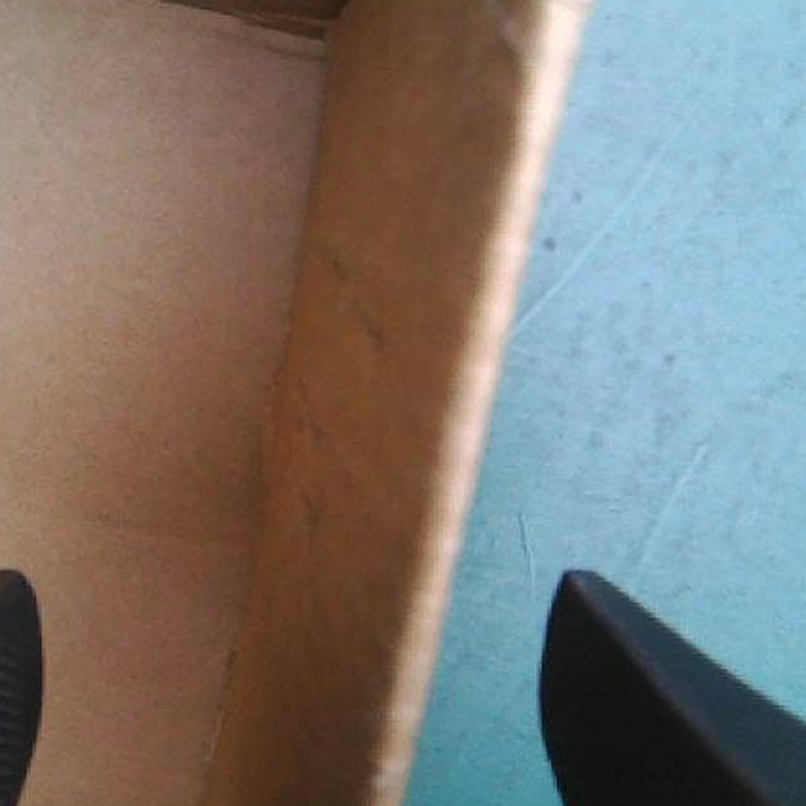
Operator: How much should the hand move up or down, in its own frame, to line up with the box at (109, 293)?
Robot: 3.0 centimetres up
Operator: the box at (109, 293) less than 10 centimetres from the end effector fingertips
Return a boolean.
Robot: True
